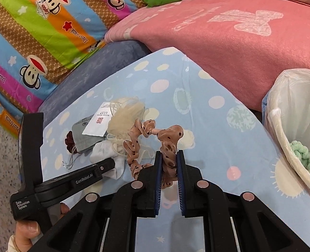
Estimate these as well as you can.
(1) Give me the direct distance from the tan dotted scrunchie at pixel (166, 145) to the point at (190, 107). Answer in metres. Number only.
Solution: 0.160
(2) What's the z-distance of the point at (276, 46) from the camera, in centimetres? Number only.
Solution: 20.5
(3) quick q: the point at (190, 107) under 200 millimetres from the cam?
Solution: no
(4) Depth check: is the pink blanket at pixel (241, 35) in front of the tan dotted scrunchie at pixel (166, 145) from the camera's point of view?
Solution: no
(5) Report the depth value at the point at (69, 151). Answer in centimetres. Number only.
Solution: 32.5
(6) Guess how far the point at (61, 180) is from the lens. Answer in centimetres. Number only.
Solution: 12.0
